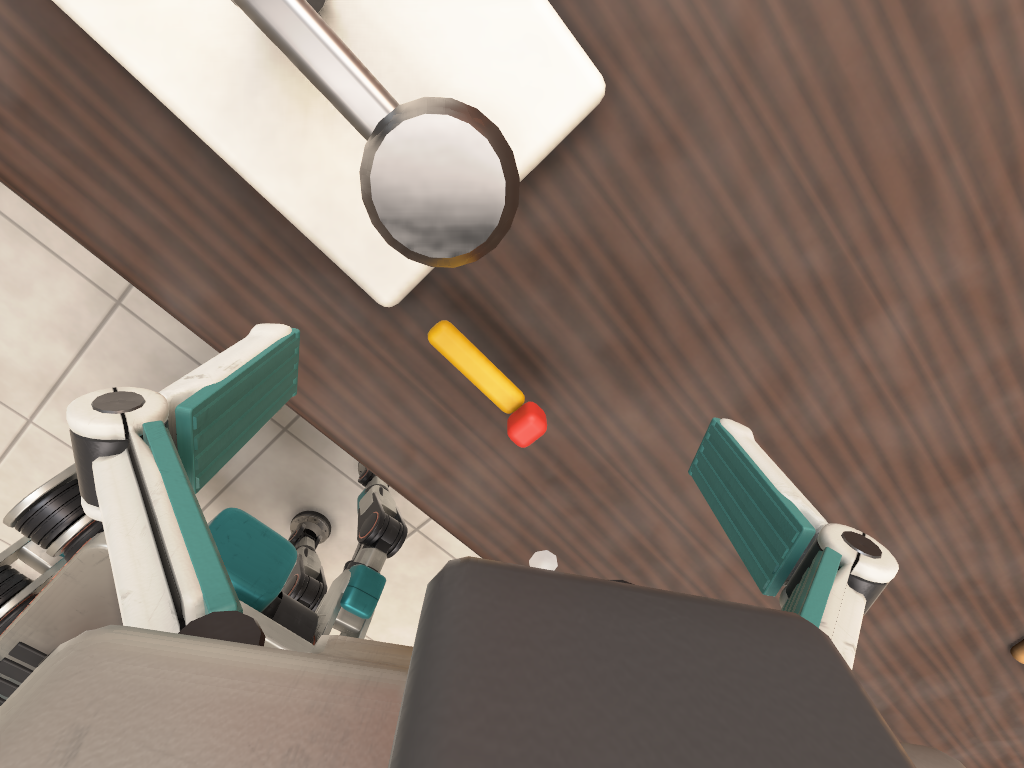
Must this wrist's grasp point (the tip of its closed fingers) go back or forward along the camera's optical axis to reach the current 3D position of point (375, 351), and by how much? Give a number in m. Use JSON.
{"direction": "forward", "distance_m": 0.050}

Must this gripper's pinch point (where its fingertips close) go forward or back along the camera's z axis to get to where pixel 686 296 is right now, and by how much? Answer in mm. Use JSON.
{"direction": "forward", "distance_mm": 39}

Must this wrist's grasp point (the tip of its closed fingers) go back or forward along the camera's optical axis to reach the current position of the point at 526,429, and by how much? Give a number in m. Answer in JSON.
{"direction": "forward", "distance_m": 0.024}

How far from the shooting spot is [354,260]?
193mm

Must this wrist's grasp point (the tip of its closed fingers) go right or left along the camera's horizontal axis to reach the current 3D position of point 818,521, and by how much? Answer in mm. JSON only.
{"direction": "right", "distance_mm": 82}

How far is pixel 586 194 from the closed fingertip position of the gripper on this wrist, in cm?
9.0

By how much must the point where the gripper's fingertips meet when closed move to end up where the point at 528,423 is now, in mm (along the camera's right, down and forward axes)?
(8, 9, 23)

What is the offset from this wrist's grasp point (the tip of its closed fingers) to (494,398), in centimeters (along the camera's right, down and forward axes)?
(-0.6, -0.1, 3.2)

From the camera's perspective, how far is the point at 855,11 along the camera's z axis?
16.8 cm

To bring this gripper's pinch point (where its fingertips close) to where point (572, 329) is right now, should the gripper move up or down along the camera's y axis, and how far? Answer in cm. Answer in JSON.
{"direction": "up", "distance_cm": 3.1}

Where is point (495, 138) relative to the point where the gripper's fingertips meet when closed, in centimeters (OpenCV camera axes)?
(-0.3, -7.1, -4.6)

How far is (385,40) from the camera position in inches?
6.36

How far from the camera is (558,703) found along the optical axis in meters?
0.027

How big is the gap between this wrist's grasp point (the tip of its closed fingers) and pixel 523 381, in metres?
0.058

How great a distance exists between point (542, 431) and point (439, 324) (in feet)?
0.195

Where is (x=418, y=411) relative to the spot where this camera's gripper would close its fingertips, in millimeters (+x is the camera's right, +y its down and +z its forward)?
(-44, 6, 64)

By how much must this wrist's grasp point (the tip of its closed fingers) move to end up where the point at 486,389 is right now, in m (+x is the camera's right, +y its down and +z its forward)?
(-0.009, -0.005, 0.030)

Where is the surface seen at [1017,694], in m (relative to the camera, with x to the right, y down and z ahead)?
(0.343, 0.211, 0.332)
